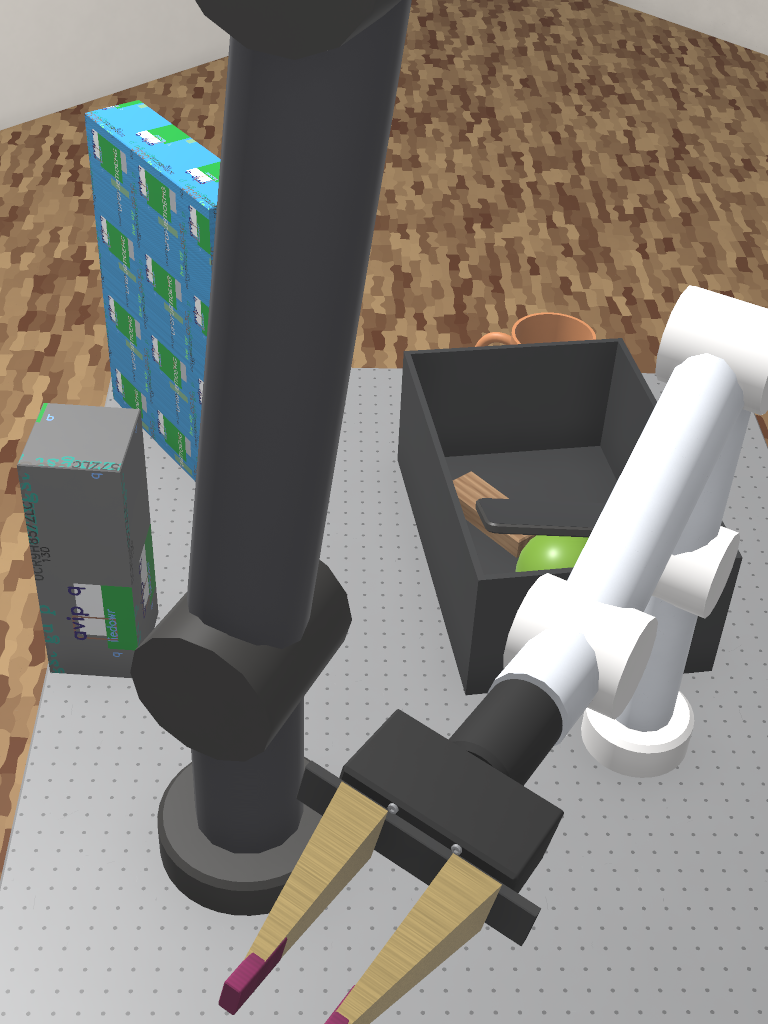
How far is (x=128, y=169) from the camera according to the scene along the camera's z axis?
114.0cm

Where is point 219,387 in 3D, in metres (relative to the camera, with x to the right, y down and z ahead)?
(-0.080, -0.061, 0.679)

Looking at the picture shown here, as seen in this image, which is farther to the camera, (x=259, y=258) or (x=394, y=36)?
(x=259, y=258)

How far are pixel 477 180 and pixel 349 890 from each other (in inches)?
110.68

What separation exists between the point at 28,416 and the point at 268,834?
1.907m

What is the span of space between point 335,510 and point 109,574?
0.285 meters

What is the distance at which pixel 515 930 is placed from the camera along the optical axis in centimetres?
61.7

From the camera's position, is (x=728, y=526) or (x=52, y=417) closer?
(x=52, y=417)

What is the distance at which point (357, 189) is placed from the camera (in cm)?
60.3

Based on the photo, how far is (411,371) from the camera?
1202 millimetres

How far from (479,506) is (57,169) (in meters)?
2.652

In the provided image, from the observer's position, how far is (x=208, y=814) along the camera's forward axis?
90.0 cm

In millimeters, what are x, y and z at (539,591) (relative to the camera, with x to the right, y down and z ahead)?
(85, 44, 766)

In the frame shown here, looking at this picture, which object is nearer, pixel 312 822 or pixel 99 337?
pixel 312 822

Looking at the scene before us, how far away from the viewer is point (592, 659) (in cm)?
74.0

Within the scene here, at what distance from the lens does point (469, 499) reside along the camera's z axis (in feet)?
4.016

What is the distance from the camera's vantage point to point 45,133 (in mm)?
3623

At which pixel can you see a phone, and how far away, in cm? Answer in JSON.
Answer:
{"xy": [538, 517], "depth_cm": 109.9}
